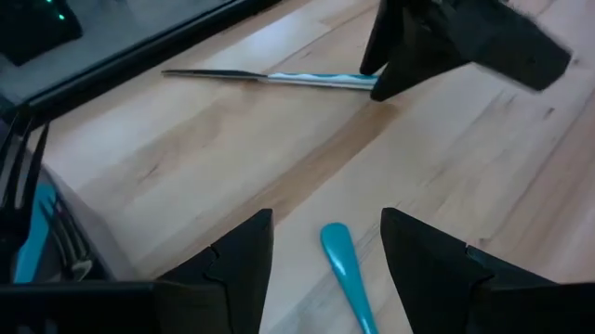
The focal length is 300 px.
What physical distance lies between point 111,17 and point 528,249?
2.839 meters

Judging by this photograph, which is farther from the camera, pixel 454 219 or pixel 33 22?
pixel 33 22

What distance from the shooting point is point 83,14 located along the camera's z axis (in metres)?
2.283

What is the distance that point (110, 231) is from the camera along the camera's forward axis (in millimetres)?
202

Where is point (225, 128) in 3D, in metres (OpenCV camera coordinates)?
(-0.063, -0.035, 0.251)

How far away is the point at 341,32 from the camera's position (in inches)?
12.73

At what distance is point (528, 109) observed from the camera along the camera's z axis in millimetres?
237

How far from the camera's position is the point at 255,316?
79 mm

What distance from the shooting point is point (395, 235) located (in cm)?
9.2

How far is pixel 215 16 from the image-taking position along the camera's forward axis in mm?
335

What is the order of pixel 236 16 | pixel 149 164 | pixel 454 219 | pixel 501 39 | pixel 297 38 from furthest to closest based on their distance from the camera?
pixel 236 16 → pixel 297 38 → pixel 149 164 → pixel 454 219 → pixel 501 39

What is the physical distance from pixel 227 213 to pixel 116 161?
11.0 centimetres

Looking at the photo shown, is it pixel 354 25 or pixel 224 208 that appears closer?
pixel 224 208

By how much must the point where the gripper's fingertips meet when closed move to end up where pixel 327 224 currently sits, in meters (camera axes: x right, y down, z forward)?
(0.007, 0.015, 0.078)

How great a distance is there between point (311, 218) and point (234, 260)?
0.430ft

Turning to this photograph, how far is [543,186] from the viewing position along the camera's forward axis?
0.196m

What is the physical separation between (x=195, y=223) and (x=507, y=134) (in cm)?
23.4

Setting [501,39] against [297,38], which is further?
[297,38]

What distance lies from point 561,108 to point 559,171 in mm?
68

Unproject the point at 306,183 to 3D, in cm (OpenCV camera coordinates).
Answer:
(0.4, 0.9, 21.2)

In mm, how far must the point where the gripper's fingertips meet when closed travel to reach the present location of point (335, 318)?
79

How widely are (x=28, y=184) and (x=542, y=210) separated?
11.55 inches

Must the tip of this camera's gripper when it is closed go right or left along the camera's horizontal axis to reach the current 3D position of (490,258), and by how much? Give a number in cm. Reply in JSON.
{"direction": "right", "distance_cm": 3.3}

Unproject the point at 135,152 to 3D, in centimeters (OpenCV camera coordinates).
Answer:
(-13.4, -1.4, 24.3)

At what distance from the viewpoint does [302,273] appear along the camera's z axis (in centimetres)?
17.6

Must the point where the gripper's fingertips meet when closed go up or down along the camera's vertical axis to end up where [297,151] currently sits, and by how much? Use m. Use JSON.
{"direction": "up", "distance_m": 0.033}

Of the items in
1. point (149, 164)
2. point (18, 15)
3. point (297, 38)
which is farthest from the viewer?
point (18, 15)
